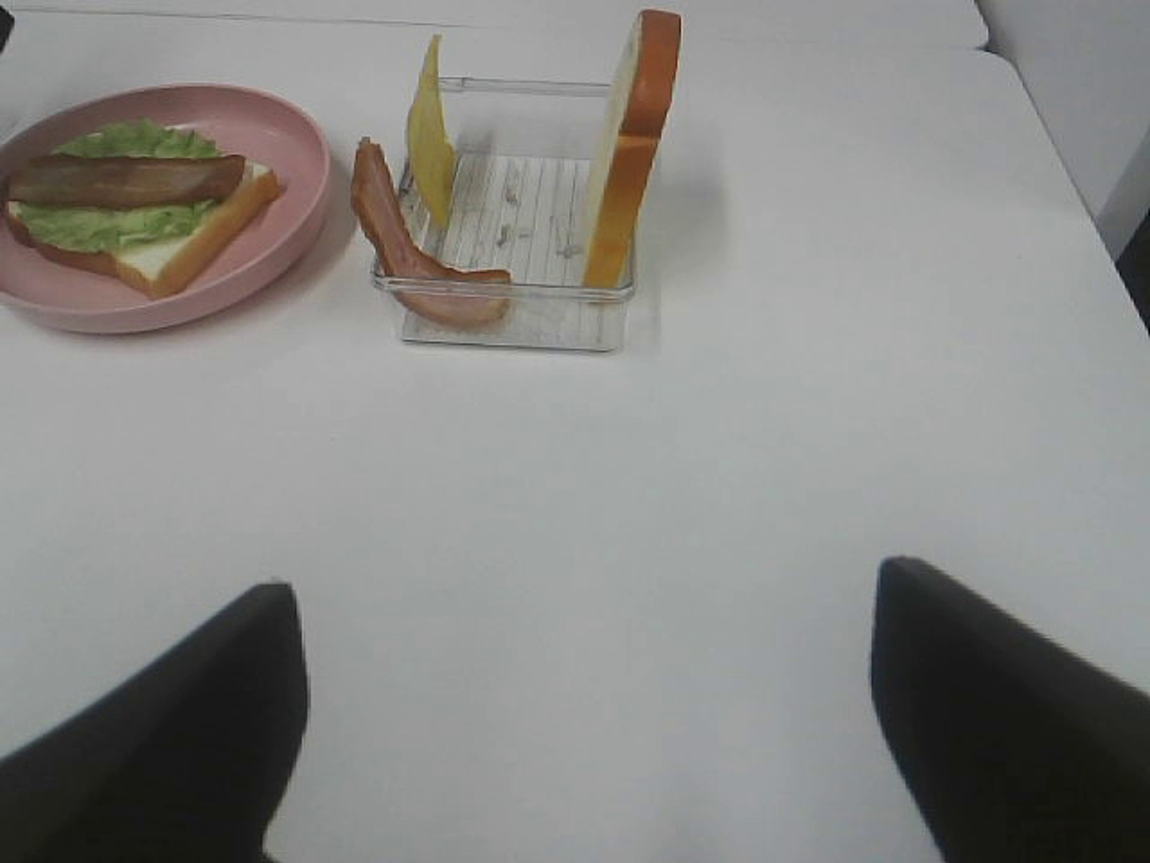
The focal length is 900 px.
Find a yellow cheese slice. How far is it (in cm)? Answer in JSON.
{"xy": [428, 148], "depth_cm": 52.4}
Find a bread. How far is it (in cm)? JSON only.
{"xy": [644, 76], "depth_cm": 42.1}
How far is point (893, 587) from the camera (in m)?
0.111
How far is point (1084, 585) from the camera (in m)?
0.395
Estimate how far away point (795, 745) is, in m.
0.348
